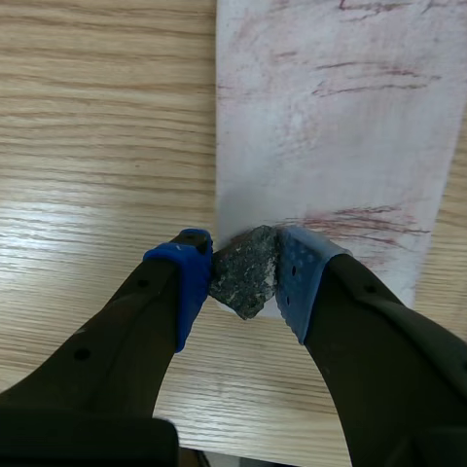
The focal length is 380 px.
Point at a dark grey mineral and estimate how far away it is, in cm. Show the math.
Pixel: (243, 282)
Edge pixels: (213, 268), (275, 274)
Apparent size = sqrt((275 - 213)^2 + (274 - 268)^2) = 62 px
Real size: about 2.1 cm
Distance = focal length * real size / apparent size = 380 * 2.1 / 62 = 12.9 cm
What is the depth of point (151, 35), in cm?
10.9
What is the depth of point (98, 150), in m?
0.126
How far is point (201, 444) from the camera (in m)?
0.178
